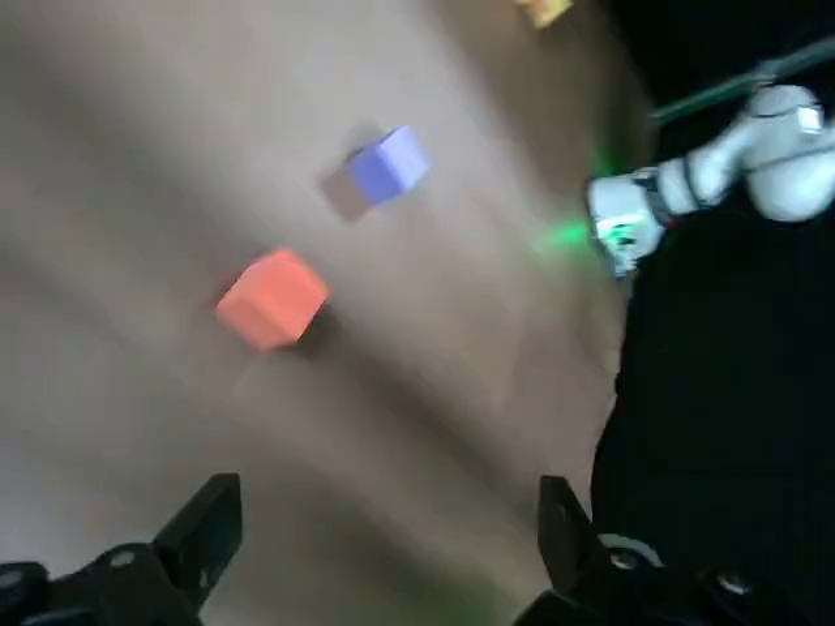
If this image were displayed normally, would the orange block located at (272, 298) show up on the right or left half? left
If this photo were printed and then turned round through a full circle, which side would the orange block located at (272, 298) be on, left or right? left
